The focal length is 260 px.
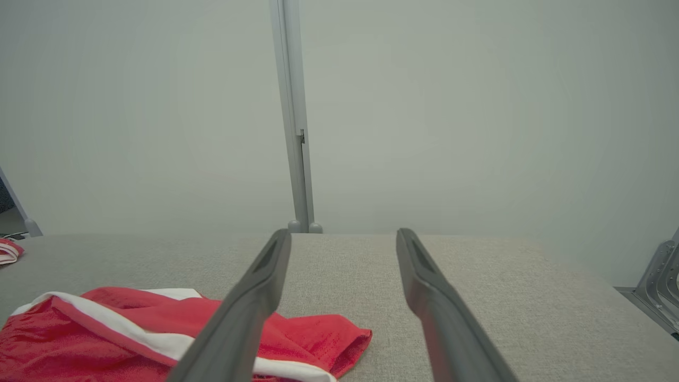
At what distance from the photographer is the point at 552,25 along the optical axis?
508 millimetres

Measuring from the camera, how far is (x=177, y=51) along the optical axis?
0.618 m

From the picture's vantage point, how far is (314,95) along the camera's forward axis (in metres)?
0.619

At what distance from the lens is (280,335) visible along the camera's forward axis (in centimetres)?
20.5

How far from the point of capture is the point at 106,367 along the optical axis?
197mm

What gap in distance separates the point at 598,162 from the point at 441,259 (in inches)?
22.22

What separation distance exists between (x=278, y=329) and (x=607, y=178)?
83.8cm

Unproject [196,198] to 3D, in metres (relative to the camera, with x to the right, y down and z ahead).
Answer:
(-0.431, -0.042, 0.786)

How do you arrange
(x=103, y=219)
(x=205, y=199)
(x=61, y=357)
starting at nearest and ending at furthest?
(x=61, y=357)
(x=205, y=199)
(x=103, y=219)

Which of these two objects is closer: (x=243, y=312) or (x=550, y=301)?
(x=243, y=312)

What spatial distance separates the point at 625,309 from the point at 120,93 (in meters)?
1.080

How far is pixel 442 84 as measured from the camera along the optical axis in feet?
1.901

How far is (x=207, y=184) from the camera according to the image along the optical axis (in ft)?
2.505

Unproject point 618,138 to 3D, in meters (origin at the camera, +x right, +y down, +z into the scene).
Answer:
(0.651, -0.172, 0.577)

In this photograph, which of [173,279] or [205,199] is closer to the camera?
[173,279]

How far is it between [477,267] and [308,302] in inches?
9.15

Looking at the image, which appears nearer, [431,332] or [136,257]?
[431,332]

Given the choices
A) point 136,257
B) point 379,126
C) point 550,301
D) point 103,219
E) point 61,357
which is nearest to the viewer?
point 61,357

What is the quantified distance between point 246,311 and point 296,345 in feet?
0.508

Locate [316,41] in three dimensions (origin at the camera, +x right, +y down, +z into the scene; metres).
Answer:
(-0.050, -0.377, 0.571)

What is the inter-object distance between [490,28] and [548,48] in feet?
0.427

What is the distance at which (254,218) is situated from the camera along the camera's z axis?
0.798 m

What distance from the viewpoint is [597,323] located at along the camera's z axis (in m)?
0.265
